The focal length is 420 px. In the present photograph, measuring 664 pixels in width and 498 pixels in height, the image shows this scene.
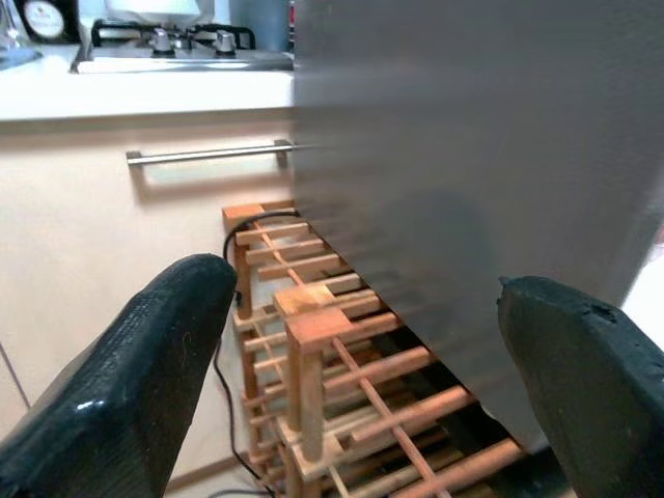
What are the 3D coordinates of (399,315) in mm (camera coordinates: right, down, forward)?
(63, 62, 365)

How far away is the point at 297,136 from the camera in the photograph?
0.51 m

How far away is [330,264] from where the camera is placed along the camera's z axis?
1.554 feet

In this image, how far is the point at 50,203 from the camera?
1.561 feet

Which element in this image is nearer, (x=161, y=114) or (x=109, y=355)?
(x=109, y=355)

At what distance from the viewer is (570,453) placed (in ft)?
0.25

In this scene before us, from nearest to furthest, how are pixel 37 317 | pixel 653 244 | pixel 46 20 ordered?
1. pixel 653 244
2. pixel 37 317
3. pixel 46 20

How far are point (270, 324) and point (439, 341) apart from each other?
0.38 metres

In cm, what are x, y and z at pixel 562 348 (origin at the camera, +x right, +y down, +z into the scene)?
(4.4, 1.9, 7.7)

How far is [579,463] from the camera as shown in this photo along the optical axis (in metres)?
0.07

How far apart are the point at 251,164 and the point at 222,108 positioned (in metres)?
0.08

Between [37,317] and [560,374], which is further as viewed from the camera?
[37,317]

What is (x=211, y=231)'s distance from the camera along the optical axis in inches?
22.68

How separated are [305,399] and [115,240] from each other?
31.5 cm

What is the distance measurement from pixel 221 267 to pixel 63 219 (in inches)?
19.08

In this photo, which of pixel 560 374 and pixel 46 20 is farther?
pixel 46 20

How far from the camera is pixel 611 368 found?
0.07 meters

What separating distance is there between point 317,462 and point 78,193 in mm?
397

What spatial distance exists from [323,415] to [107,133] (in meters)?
0.38

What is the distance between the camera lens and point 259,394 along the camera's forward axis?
28.40 inches

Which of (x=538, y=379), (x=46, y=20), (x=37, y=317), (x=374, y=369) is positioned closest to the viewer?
(x=538, y=379)

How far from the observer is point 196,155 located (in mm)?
502

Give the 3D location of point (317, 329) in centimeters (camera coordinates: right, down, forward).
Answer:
(-0.8, 7.3, 36.1)
